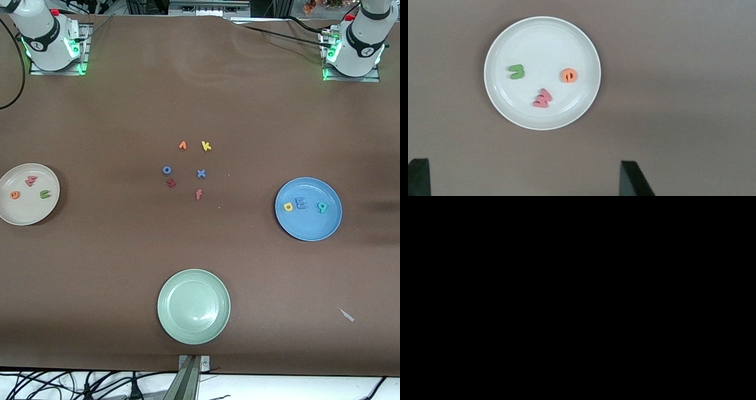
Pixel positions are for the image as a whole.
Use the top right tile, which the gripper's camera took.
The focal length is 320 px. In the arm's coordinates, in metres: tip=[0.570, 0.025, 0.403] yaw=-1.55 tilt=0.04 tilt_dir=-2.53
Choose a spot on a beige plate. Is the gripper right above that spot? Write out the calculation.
Beige plate: at (543, 36)
Going straight down, the gripper lands at: (535, 50)
Gap right in the picture ~ 0.014 m
Gap up in the picture ~ 0.025 m
Picture right, in the arm's axes = (cos(yaw), sin(yaw)) = (cos(-1.55), sin(-1.55)) = (0.021, -1.000)
Picture up, in the arm's axes = (-sin(yaw), cos(yaw)) = (1.000, 0.021)
Move = gap right * picture right + gap up * picture up = 0.014 * (0.021, -1.000) + 0.025 * (1.000, 0.021) = (0.025, -0.013) m
Goal = tip + move = (0.570, 0.025) + (0.025, -0.013) = (0.595, 0.012) m
Distance to move = sqrt(0.025**2 + (-0.013)**2) = 0.028 m
Lined up (within 0.02 m)? 0.028 >= 0.02, so no
